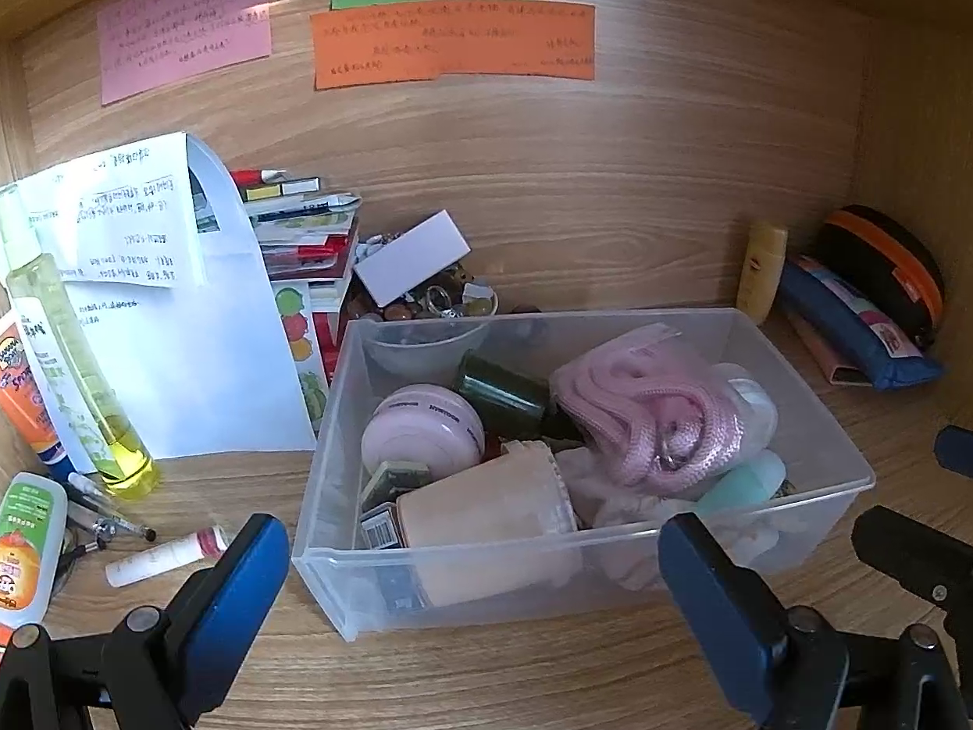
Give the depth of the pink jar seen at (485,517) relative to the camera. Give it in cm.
Roughly 18 cm
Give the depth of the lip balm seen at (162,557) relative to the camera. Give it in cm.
Roughly 21 cm
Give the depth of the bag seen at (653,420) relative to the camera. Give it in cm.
Roughly 21 cm
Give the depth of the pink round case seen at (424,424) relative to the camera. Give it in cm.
Roughly 22 cm
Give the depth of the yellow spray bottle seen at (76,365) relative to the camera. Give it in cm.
Roughly 21 cm
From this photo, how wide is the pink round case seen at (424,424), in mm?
Roughly 41 mm
